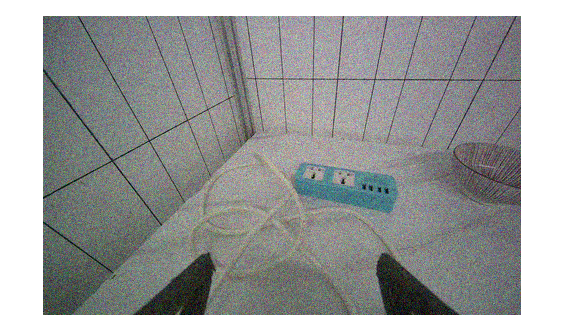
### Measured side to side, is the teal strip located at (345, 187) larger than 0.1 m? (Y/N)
N

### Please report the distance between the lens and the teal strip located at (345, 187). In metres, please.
Roughly 0.252 m.

